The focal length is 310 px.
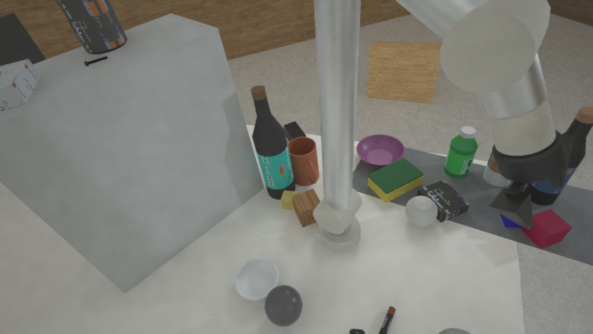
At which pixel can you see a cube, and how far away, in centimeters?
[547,228], 61.0 centimeters

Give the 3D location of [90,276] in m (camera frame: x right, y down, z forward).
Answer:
(-0.474, 0.252, 0.723)

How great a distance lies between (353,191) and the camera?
64.0cm

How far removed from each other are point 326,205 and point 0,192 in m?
1.06

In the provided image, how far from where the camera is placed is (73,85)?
1.539 ft

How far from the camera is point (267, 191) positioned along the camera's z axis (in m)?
0.83

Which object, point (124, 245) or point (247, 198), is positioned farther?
point (247, 198)

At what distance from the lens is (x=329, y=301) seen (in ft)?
2.01

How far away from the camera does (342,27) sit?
1.206 feet

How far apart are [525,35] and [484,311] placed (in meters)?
0.51

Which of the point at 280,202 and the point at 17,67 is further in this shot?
the point at 280,202

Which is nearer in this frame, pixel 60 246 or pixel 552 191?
pixel 552 191

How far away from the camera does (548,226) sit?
612 mm

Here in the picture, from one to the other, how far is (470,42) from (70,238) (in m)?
0.65

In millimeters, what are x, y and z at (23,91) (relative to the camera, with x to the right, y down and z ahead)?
(-387, -107, 446)

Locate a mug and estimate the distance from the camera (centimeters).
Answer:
(304, 162), 78.2 centimeters

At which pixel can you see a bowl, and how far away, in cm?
[257,278], 66.2 cm

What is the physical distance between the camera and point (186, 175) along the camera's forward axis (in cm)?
65.8

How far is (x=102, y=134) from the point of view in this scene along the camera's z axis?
50.8cm

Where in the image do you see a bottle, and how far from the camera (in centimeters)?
(461, 154), 74.0 centimeters

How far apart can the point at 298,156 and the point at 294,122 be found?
24.1 cm
